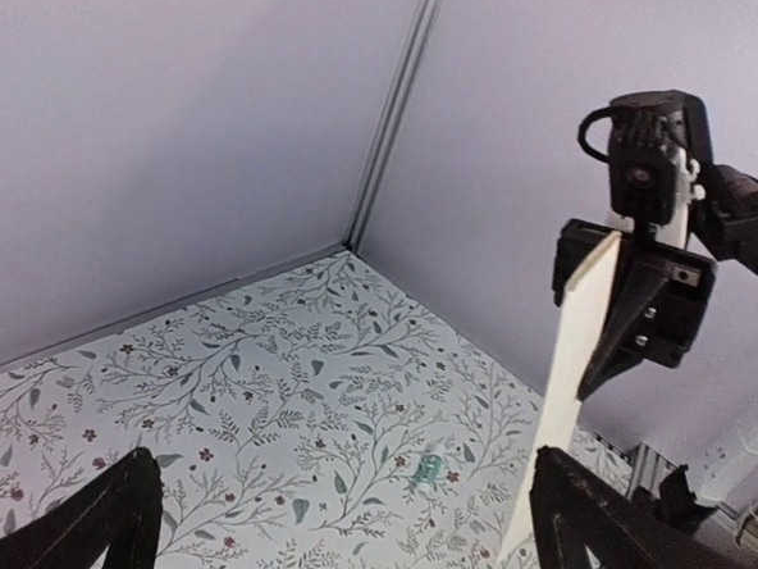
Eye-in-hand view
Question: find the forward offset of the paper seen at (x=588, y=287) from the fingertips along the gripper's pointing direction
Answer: 0.065 metres

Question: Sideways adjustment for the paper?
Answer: 0.090 metres right

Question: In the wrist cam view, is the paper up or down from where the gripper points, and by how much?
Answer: 0.014 metres up

